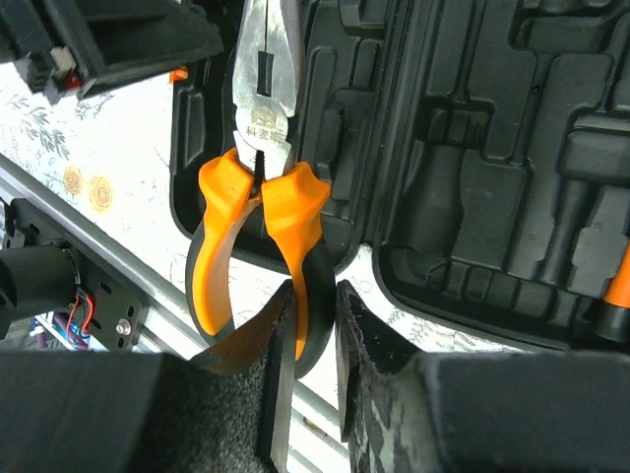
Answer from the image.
* **point [166, 81] z-depth (millimetres):** 302
* **point [456, 114] z-depth (millimetres):** 197
* **point [574, 316] z-depth (millimetres):** 187
* **point [144, 291] z-depth (millimetres):** 340
* **point [125, 135] z-depth (millimetres):** 327
* **point [581, 70] z-depth (millimetres):** 173
